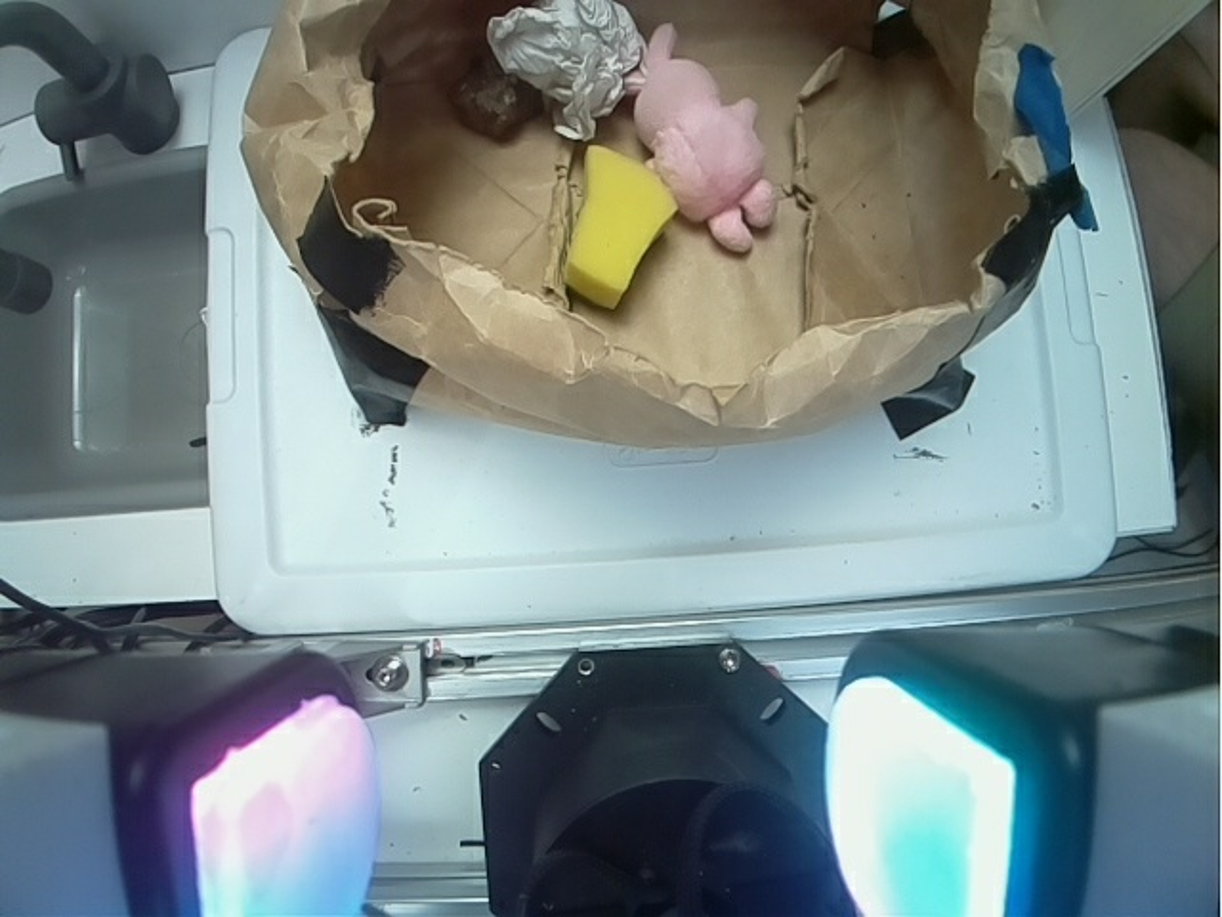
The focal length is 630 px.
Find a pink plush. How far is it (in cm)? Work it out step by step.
Pixel: (707, 148)
Edge pixels: (632, 78), (774, 209)
Span in the image = sqrt((774 - 632)^2 + (209 - 78)^2) = 193 px
True span ≈ 8.3 cm
Depth = focal length * true span / span in the image = 630 * 8.3 / 193 = 27.1 cm
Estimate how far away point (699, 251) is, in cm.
27.7
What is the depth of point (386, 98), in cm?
28.7
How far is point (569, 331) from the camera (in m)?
0.156
